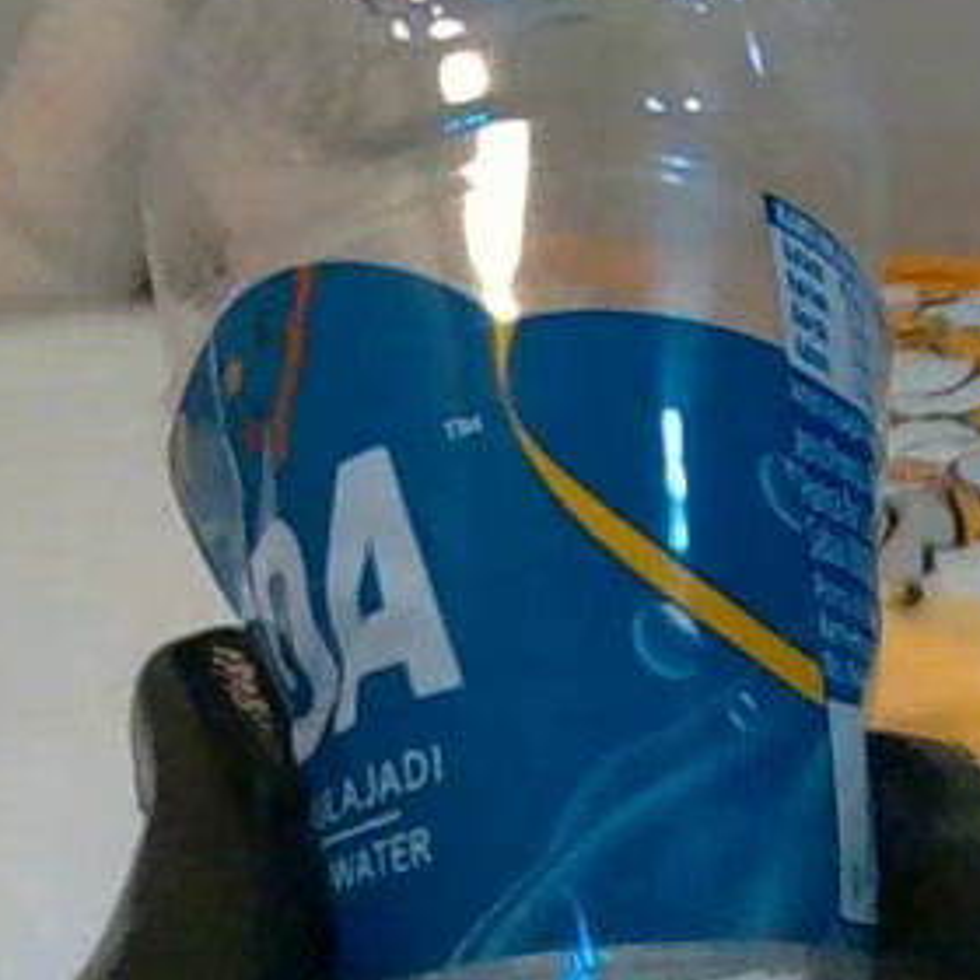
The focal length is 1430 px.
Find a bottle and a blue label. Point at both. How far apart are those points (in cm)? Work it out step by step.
Bottle: at (516, 159), depth ≈ 8.9 cm
Blue label: at (547, 561), depth ≈ 7.9 cm
Offset across the image ≈ 2.6 cm
Depth offset = 8.9 − 7.9 = 1.0 cm
Straight-line distance = √(offset across the image² + depth offset²) = √(2.6² + 1.0²) = 2.8 cm
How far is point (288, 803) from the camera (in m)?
0.082
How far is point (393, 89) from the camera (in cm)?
9.4
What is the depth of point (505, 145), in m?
0.090
